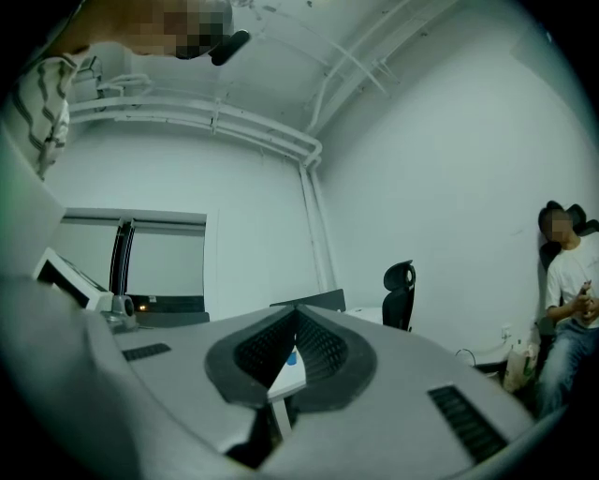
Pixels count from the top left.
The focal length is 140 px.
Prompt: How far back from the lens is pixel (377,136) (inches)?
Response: Pixel (377,136) sits about 51.3 inches away.

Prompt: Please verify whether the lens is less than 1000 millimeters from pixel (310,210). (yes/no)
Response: no

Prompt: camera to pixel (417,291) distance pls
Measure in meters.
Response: Roughly 0.942 meters.

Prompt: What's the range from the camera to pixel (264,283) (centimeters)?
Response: I'd say 118.4 centimeters.

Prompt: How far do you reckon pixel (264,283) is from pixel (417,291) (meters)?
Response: It's about 1.324 meters.

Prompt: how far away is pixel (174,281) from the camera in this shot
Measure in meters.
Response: I'd say 0.970 meters.

